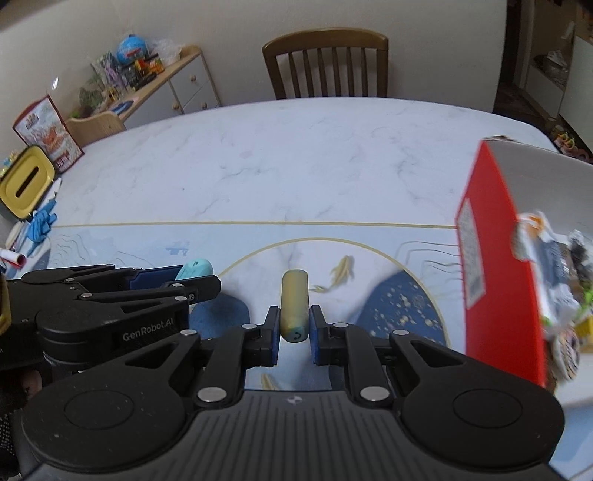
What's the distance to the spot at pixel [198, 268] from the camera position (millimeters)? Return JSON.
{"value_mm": 210}
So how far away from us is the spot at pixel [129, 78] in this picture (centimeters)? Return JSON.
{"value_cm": 76.5}
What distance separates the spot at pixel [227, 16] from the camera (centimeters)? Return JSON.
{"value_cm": 77.7}
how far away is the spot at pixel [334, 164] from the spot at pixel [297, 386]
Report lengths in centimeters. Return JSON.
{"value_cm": 26.5}
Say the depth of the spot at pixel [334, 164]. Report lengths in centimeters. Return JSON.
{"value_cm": 34.5}
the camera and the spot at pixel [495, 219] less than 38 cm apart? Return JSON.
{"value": true}
